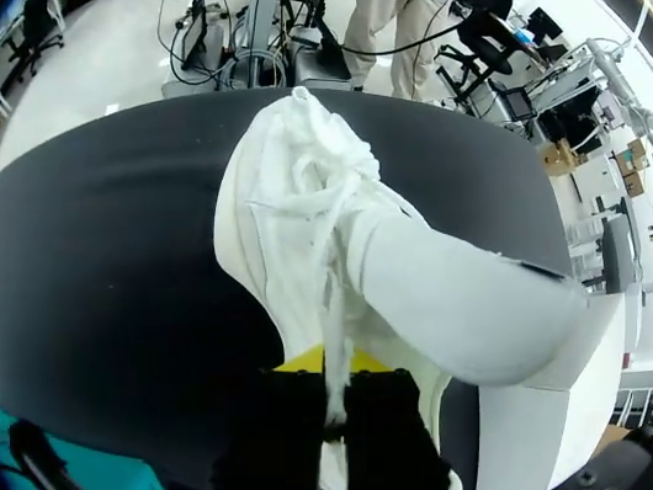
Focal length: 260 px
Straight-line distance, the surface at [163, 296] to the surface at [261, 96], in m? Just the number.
0.249
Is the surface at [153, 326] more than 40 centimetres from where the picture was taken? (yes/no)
No
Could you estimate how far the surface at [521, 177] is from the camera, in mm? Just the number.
386
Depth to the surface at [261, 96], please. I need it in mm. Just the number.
274
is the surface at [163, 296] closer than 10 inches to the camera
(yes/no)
Yes
